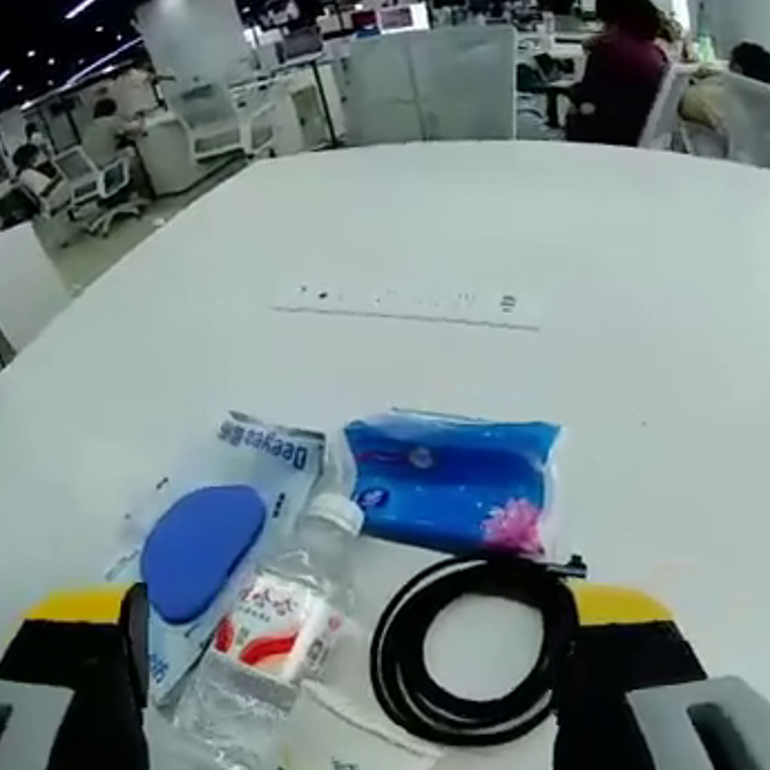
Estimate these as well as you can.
The white cap at pixel (331, 507) sits, compared with the power strip, to the left in the photo.
In distance from the camera, the cup compared with the blue wipes pack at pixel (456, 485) is closer.
Moving the power strip over to the cup requires a horizontal shift in the frame to the left.
Since the blue wipes pack won't move, the white cap at pixel (331, 507) must go to the right in the image to meet it.
The bottle, compared to the power strip, appears on the left side in the image.
Looking at the image, the bottle is positioned relative to the white cap at pixel (331, 507) in this vertical direction: down.
